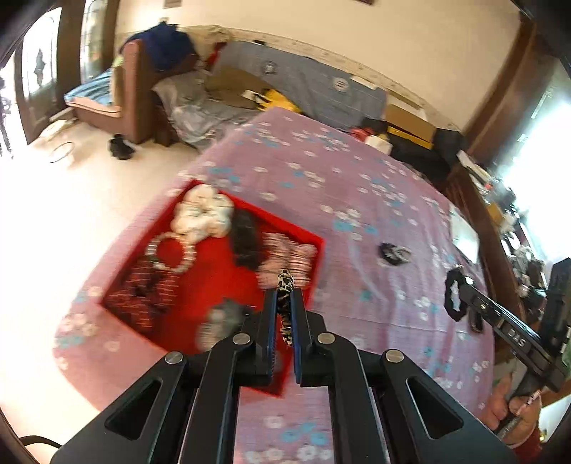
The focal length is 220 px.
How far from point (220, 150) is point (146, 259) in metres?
0.296

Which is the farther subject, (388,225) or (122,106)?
(122,106)

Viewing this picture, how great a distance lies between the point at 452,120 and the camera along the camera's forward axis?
125.2 cm

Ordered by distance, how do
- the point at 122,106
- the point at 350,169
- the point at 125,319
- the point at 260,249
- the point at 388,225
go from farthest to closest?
the point at 122,106
the point at 350,169
the point at 388,225
the point at 260,249
the point at 125,319

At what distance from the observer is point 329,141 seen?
616 mm

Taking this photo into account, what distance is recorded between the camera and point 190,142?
4.328 ft

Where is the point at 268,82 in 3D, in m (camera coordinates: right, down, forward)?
(-0.121, -1.194, 1.380)

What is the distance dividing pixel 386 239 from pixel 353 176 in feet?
0.643

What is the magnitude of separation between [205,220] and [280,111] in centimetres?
55.8

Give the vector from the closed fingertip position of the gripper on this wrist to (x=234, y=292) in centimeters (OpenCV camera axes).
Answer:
(-6.4, 3.5, 14.3)

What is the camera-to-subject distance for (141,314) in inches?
7.43

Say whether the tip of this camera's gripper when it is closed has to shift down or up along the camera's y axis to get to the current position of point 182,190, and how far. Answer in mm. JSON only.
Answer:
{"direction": "up", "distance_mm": 107}

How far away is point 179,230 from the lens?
27.7 cm

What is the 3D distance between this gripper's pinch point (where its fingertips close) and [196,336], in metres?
0.162

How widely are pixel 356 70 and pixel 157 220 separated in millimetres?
1870

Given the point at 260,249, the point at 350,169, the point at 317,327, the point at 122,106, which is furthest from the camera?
the point at 122,106

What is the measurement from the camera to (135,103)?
1.119 m

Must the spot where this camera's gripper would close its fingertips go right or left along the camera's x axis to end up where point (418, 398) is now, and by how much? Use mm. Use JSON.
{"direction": "right", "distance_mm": 42}

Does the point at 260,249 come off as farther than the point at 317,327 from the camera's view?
Yes

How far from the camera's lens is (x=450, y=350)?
0.313 meters

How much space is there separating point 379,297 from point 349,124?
146.1 centimetres

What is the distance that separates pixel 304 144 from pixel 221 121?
35.77 inches

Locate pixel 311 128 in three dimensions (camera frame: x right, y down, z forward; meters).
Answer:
(0.088, -0.352, 0.637)

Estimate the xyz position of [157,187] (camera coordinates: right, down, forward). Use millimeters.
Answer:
(-859, -346, 1280)

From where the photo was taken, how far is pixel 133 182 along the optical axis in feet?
4.083

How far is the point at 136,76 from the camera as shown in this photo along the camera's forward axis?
943mm
